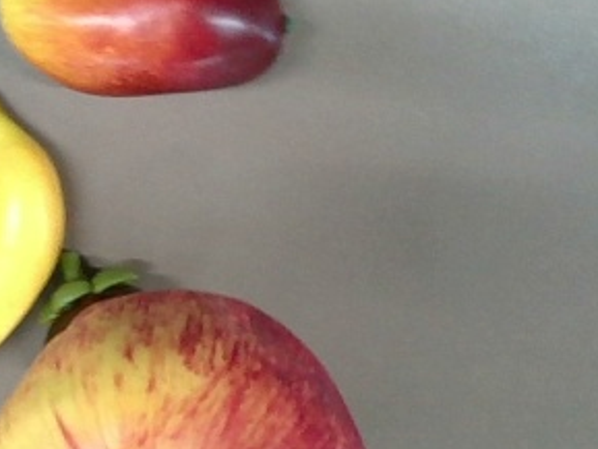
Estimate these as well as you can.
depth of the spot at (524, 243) 44.2 centimetres
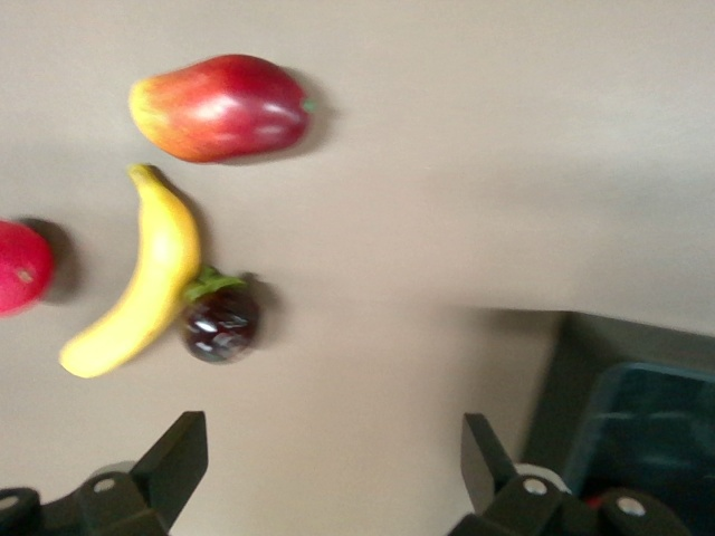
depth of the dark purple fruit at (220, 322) 31.0 centimetres
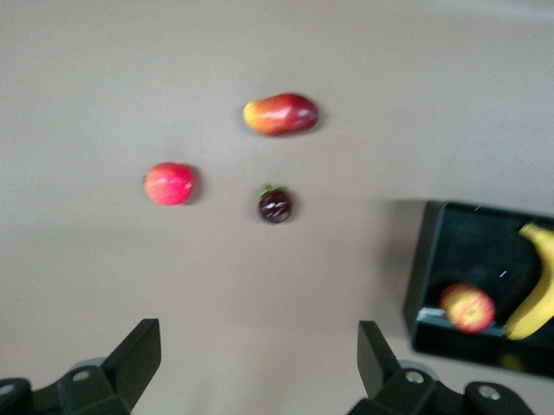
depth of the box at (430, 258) 48.5 centimetres
